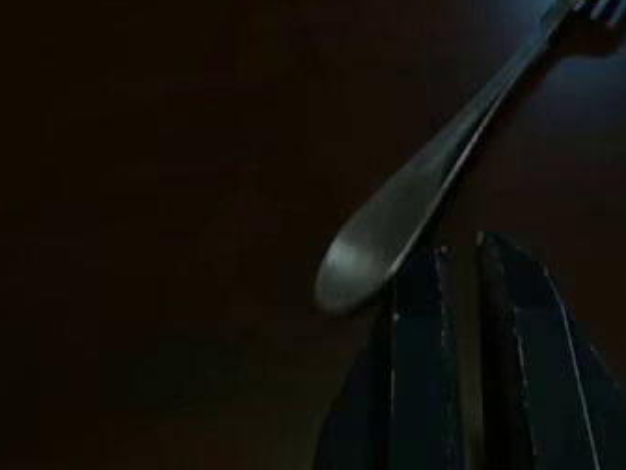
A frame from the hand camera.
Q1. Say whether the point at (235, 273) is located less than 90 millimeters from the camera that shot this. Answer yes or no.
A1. No

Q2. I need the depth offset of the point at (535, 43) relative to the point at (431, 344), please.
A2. Around 107 millimeters

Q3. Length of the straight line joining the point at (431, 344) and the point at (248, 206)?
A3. Around 99 millimeters

